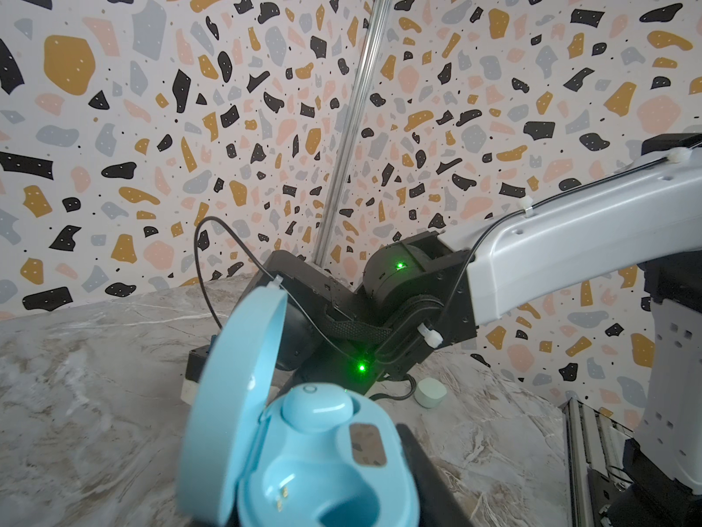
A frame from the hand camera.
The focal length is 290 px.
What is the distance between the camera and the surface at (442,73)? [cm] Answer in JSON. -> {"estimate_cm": 75.3}
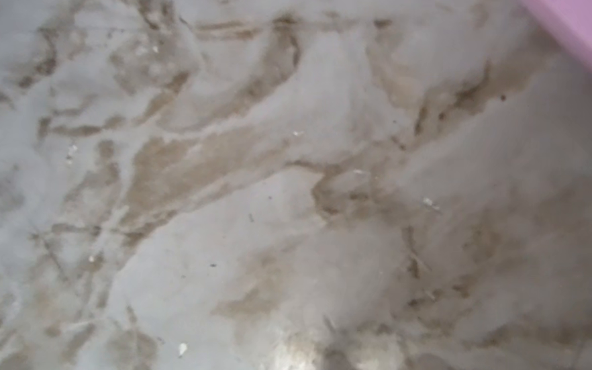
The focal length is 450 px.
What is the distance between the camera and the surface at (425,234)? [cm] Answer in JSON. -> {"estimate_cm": 9.3}
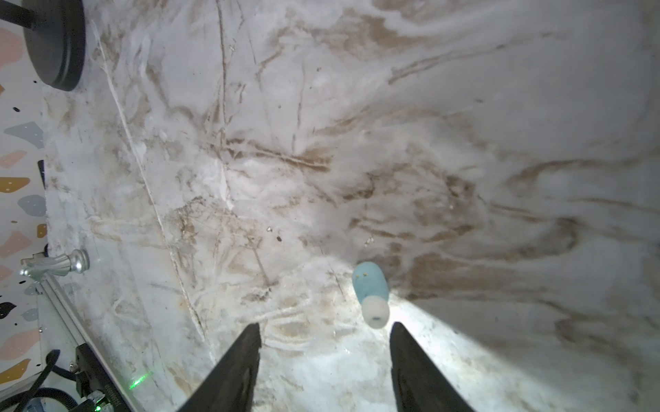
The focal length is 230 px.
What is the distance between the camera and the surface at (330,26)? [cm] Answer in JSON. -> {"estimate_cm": 11.2}
